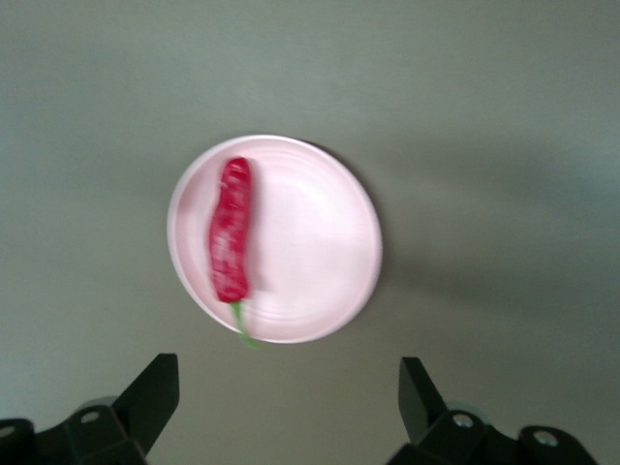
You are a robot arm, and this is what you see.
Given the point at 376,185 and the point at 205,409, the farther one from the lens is the point at 205,409.
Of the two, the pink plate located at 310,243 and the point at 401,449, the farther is the pink plate located at 310,243.
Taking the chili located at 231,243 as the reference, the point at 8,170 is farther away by 72mm.
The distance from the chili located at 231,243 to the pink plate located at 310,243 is 74mm.
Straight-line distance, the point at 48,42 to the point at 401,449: 448mm.
